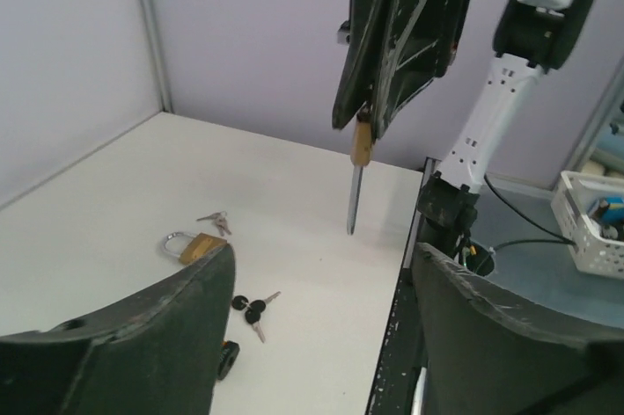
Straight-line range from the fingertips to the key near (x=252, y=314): 16.8 in.
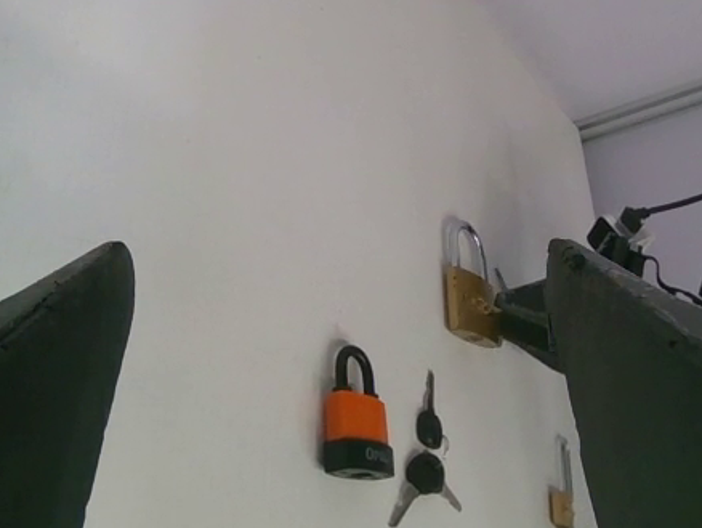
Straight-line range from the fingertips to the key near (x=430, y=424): 13.7 in.
